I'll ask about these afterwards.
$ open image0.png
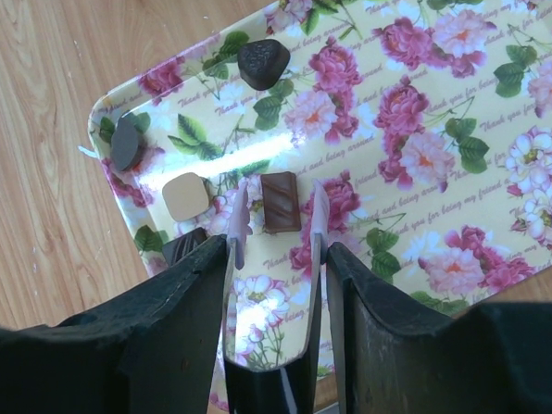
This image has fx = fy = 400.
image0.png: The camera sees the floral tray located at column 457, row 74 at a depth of 23.9 centimetres.
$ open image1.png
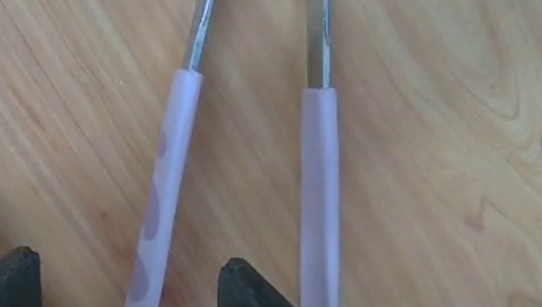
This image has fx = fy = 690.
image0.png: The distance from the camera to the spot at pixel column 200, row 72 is 26.2 centimetres.
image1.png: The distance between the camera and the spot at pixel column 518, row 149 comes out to 21.9 centimetres.
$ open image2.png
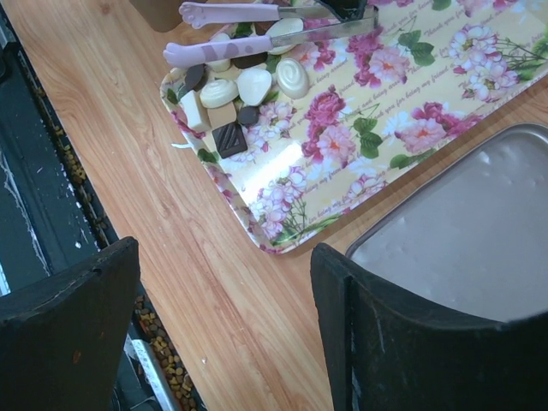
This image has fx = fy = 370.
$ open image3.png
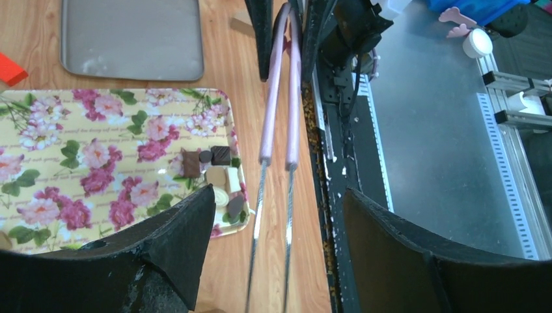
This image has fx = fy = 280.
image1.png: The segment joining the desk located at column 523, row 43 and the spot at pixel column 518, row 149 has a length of 3.1 centimetres.
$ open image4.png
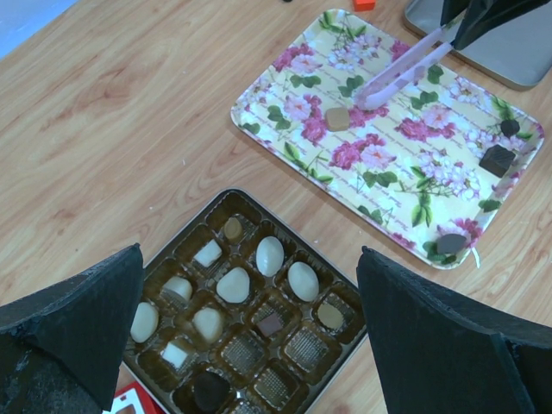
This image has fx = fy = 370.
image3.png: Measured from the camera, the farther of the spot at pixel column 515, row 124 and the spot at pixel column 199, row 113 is the spot at pixel column 515, row 124.
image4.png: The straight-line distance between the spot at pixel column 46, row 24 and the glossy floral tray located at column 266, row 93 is 32.7 centimetres.
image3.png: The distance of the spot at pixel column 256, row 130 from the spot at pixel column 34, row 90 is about 28.3 centimetres.
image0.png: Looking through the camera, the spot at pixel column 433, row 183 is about 23.6 centimetres away.
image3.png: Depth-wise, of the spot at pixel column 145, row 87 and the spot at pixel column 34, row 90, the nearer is the spot at pixel column 34, row 90.
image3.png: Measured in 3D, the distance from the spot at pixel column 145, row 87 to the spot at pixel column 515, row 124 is 84.9 centimetres.
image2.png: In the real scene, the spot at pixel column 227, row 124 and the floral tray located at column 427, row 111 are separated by 16.8 centimetres, point to point.
